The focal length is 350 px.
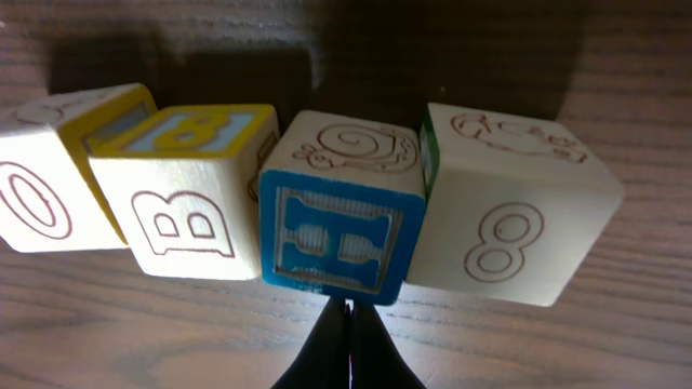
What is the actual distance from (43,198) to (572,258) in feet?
0.34

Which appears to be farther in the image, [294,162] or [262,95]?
[262,95]

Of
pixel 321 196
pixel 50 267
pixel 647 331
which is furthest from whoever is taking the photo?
pixel 50 267

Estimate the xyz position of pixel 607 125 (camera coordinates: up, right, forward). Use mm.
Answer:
(15, 60, 79)

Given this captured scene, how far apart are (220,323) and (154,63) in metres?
0.10

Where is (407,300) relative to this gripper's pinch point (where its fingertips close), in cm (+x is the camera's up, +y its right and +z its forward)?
(-0.1, 2.2, 2.2)

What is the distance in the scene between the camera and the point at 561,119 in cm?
8.0

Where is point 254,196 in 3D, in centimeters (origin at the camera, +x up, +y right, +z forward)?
(-0.1, -1.8, 7.0)

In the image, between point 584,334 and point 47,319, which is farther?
point 47,319

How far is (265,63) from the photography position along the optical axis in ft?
0.27

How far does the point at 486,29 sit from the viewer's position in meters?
0.07

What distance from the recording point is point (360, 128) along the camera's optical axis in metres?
0.08

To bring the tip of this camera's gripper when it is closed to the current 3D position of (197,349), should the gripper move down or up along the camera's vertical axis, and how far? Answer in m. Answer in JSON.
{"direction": "down", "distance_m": 0.032}

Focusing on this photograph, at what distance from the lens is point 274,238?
6.8 centimetres

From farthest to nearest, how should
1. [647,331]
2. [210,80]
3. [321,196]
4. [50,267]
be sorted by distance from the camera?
[50,267]
[647,331]
[210,80]
[321,196]

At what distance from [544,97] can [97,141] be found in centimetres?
9.6

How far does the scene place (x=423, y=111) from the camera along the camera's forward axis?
0.08 metres

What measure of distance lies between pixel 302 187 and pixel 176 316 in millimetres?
108

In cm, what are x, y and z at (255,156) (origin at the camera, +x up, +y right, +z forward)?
(0.8, -1.8, 7.1)

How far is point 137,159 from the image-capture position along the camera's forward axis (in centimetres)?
6.3

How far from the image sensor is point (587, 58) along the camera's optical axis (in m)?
0.07

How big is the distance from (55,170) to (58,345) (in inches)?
5.67

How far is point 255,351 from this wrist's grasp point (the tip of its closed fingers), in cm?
6.8

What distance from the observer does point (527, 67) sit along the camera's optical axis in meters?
0.07

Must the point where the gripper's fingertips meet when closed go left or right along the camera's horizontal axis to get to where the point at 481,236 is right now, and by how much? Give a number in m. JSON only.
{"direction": "right", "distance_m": 0.025}

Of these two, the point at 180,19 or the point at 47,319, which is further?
the point at 47,319
